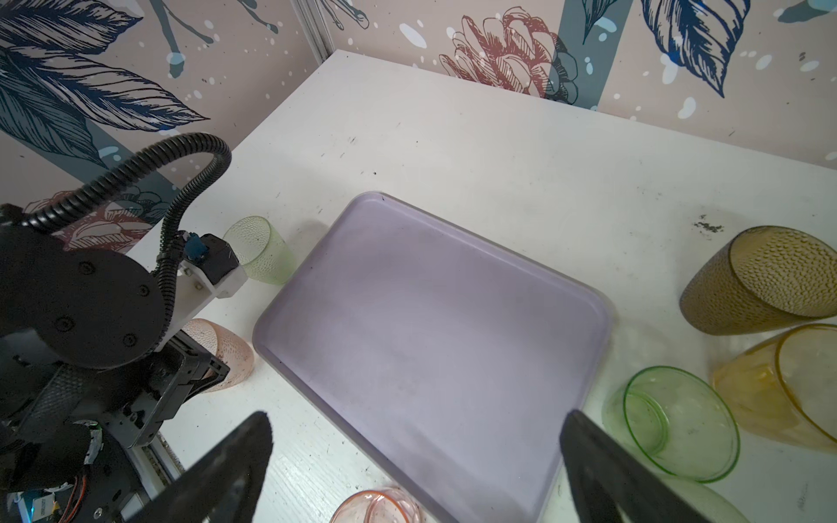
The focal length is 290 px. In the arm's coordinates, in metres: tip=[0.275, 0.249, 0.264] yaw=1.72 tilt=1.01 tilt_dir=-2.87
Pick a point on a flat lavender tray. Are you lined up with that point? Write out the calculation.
Flat lavender tray: pixel (430, 338)
Where the gripper would land if lowered vertically: (462, 435)
Error right in the image ≈ -0.029 m
Error up in the image ≈ 0.095 m
Image right, in the arm's axes = (cos(yaw), sin(yaw)) = (cos(1.72), sin(1.72)) = (-0.149, 0.989)
Image up, in the arm's axes = (-sin(yaw), cos(yaw)) = (-0.989, -0.149)
Move = error right · image right + error up · image up = -0.029 · (-0.149, 0.989) + 0.095 · (-0.989, -0.149) = (-0.090, -0.043) m
Goal = tip + move = (0.275, 0.249) + (-0.090, -0.043) = (0.185, 0.206) m
Length of the move = √((-0.090)² + (-0.043)²) = 0.100 m
Lined up (within 0.02 m)? 0.100 ≥ 0.02, so no
